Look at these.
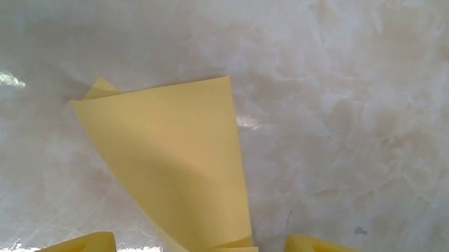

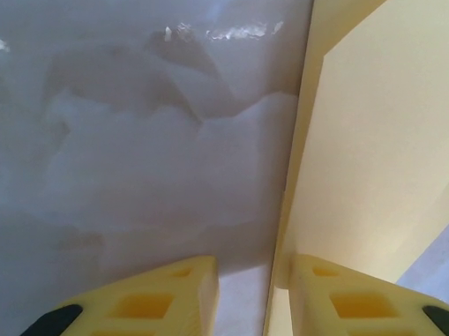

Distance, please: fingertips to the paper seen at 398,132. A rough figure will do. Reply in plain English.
6 centimeters in a straight line.
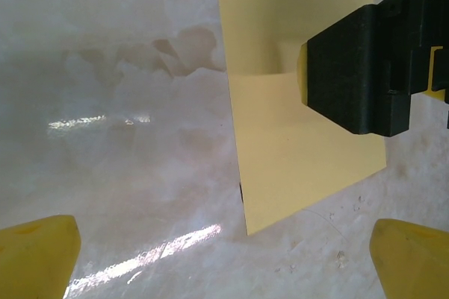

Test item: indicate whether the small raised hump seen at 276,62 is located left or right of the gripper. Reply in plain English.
Right for the small raised hump seen at 276,62.
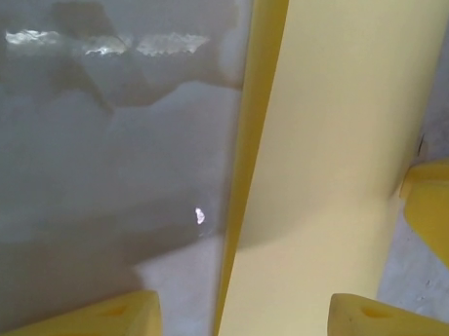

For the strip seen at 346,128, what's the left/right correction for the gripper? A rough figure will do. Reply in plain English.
Roughly 3 centimeters right for the strip seen at 346,128.
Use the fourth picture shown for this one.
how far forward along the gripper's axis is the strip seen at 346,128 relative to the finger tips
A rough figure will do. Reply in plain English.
Around 5 centimeters to go.
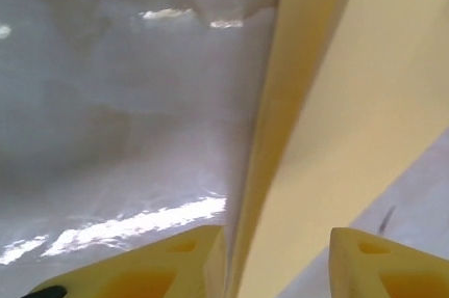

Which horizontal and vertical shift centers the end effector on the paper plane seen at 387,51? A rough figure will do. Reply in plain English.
Shift 4 centimeters right and 2 centimeters up.
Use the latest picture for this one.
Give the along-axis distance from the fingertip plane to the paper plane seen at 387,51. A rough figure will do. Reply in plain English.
Something like 7 centimeters.
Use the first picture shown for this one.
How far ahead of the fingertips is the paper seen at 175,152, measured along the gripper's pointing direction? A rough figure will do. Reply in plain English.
8 centimeters along the approach axis.
